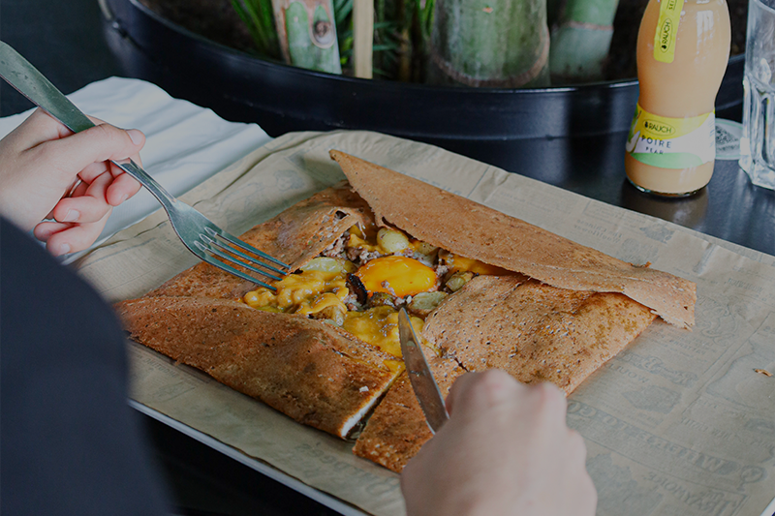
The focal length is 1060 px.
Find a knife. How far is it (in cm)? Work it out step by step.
Location: (420, 376)
Opposite edges: (399, 311), (439, 428)
Size in the image = sqrt((439 - 399)**2 + (428 - 311)**2) = 124 px
True size ~ 5.5 cm
Distance from the camera = focal length * true size / size in the image = 1060 * 5.5 / 124 = 47.0 cm
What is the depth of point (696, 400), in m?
0.571
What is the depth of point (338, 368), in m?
0.573
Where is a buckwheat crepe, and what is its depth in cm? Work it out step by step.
Location: (462, 329)
Opposite edges: (129, 329), (695, 290)
Size in the image = sqrt((695 - 129)**2 + (329 - 290)**2) = 567 px
True size ~ 32.7 cm
Distance from the camera = focal length * true size / size in the image = 1060 * 32.7 / 567 = 61.1 cm
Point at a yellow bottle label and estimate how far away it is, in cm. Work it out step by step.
Location: (671, 139)
Opposite edges: (627, 138), (715, 141)
Size in the image = sqrt((715 - 627)**2 + (141 - 138)**2) = 88 px
True size ~ 5.9 cm
Distance from the camera = focal length * true size / size in the image = 1060 * 5.9 / 88 = 71.1 cm
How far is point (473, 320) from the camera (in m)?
0.612
